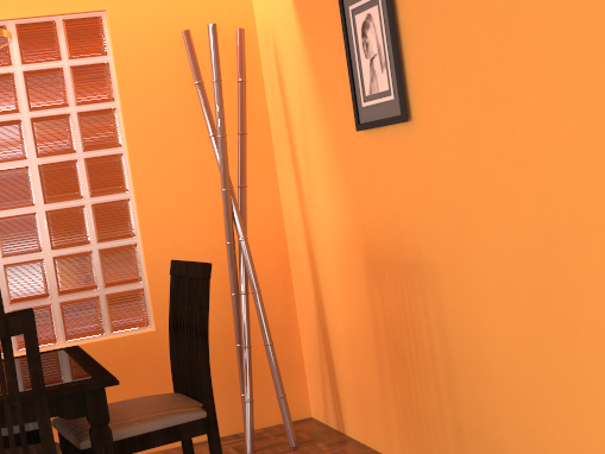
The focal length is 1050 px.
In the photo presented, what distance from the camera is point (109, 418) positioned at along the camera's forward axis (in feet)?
8.58

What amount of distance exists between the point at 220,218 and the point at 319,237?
18.6 inches

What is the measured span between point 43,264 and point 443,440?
168 centimetres

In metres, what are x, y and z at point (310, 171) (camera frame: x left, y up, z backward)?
(-0.03, 0.20, -3.88)

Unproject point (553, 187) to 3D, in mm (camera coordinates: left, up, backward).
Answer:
(-570, 90, -2430)

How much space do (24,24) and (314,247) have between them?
1370 millimetres

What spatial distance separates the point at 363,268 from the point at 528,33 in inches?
51.2

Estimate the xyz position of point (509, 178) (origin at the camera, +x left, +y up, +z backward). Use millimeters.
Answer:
(-504, 117, -2601)

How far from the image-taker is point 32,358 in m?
2.32

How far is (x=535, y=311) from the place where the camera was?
2.58 metres

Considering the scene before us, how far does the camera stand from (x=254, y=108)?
421 cm

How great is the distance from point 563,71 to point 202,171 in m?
2.06

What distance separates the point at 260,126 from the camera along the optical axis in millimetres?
4220

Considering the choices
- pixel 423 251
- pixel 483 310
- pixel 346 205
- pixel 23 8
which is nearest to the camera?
pixel 483 310

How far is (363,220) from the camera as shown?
349 cm

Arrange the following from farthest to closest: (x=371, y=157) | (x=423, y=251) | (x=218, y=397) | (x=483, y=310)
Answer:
(x=218, y=397) > (x=371, y=157) > (x=423, y=251) > (x=483, y=310)

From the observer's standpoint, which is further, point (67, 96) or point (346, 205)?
point (67, 96)

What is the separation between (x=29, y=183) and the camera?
12.9ft

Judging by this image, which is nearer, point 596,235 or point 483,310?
point 596,235

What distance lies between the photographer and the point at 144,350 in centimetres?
407

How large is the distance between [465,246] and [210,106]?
1604mm

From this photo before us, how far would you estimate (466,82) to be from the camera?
272cm

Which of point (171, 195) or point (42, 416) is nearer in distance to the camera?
point (42, 416)
